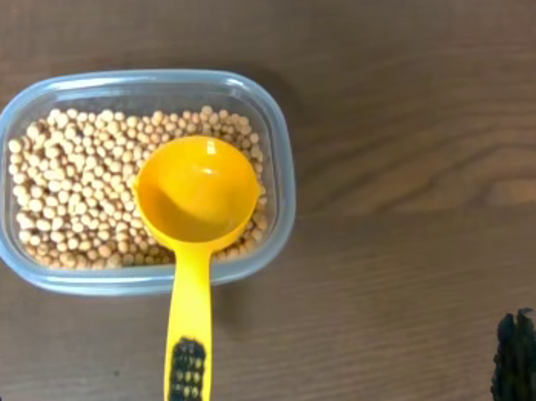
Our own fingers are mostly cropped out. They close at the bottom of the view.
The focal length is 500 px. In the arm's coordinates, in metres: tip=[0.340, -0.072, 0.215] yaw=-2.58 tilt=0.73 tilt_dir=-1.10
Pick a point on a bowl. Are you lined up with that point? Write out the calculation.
Bowl: pixel (137, 91)
Where the gripper would land if it went straight down: (203, 376)
Error right in the image ~ -0.040 m
Error up in the image ~ 0.153 m
Image right, in the arm's axes = (cos(yaw), sin(yaw)) = (cos(-2.58), sin(-2.58)) = (-0.846, -0.533)
Image up, in the arm's axes = (-sin(yaw), cos(yaw)) = (0.533, -0.846)
Move = error right * image right + error up * image up = -0.040 * (-0.846, -0.533) + 0.153 * (0.533, -0.846) = (0.115, -0.108) m
Target = tip + move = (0.340, -0.072) + (0.115, -0.108) = (0.455, -0.180) m
Length of the move = sqrt(0.115**2 + (-0.108)**2) = 0.158 m
Lined up (within 0.02 m)? 0.158 >= 0.02, so no
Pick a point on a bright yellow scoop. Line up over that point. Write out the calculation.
Bright yellow scoop: pixel (195, 189)
Where the gripper would land if it went straight down: (203, 376)
Error right in the image ~ -0.006 m
Error up in the image ~ 0.098 m
Image right, in the arm's axes = (cos(yaw), sin(yaw)) = (cos(-2.58), sin(-2.58)) = (-0.846, -0.533)
Image up, in the arm's axes = (-sin(yaw), cos(yaw)) = (0.533, -0.846)
Move = error right * image right + error up * image up = -0.006 * (-0.846, -0.533) + 0.098 * (0.533, -0.846) = (0.057, -0.080) m
Target = tip + move = (0.340, -0.072) + (0.057, -0.080) = (0.397, -0.152) m
Length of the move = sqrt(0.057**2 + (-0.080)**2) = 0.098 m
Lined up already (within 0.02 m)? 0.098 >= 0.02, so no
